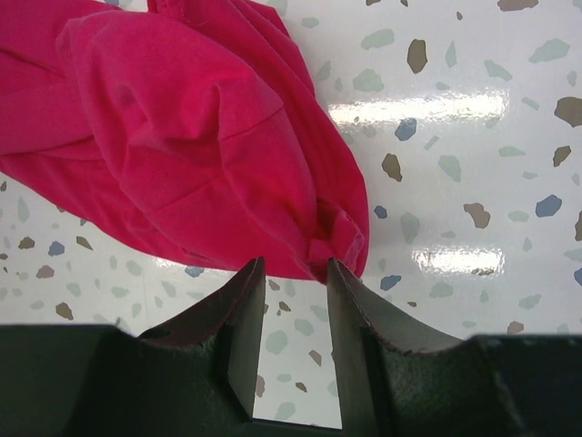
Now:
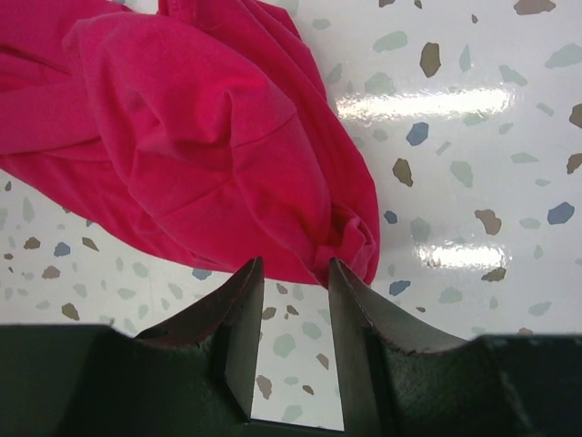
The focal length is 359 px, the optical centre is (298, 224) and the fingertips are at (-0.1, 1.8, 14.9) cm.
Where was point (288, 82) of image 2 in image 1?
[276, 77]
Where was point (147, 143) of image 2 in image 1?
[138, 138]
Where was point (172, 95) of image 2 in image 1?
[161, 90]
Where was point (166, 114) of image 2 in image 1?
[154, 110]
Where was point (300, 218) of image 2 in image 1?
[292, 212]
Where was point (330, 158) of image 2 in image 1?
[319, 153]
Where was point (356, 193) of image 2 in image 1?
[346, 188]
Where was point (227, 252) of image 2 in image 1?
[219, 248]
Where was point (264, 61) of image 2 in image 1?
[251, 57]
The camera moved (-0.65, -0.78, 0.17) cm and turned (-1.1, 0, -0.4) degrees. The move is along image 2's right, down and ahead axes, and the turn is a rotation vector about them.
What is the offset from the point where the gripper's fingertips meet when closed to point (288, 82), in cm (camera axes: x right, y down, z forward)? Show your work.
Same point in image 1: (276, 77)
Lens distortion: small
Corrected for the turn = (276, 77) rotated by (1.1, 0, 0.4) degrees = (277, 69)
Disparity in y = 69 - 82 = -13 px
Pixels from centre = 69 - 224 = -155 px
Depth = (focal length * move down - pixels from centre * move ahead) / disparity = (359 * (-0.78) - (-155) * 0.17) / (-13) = (-280.02 - (-26.35)) / (-13) = -253.67 / (-13) = 19.5 cm
Right of the camera = (x - centre x) * depth / focal length = (288 - 298) * 19.5 / 359 = -0.5 cm
Down from the camera = (y - centre y) * depth / focal length = (82 - 224) * 19.5 / 359 = -7.7 cm
Offset = (right, down, depth) - fingertips = (-0.5, -7.7, 19.5) - (-0.1, 1.8, 14.9) = (-0.4, -9.5, 4.6) cm
Between the fingers? no
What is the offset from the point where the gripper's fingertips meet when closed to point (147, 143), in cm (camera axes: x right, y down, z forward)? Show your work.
Same point in image 1: (138, 138)
Lens distortion: small
Corrected for the turn = (138, 138) rotated by (1.1, 0, 0.4) degrees = (138, 130)
Disparity in y = 130 - 143 = -13 px
Pixels from centre = 130 - 224 = -94 px
Depth = (focal length * move down - pixels from centre * move ahead) / disparity = (359 * (-0.78) - (-94) * 0.17) / (-13) = (-280.02 - (-15.98)) / (-13) = -264.04 / (-13) = 20.3 cm
Right of the camera = (x - centre x) * depth / focal length = (147 - 298) * 20.3 / 359 = -8.5 cm
Down from the camera = (y - centre y) * depth / focal length = (143 - 224) * 20.3 / 359 = -4.6 cm
Offset = (right, down, depth) - fingertips = (-8.5, -4.6, 20.3) - (-0.1, 1.8, 14.9) = (-8.4, -6.4, 5.4) cm
Between the fingers? no
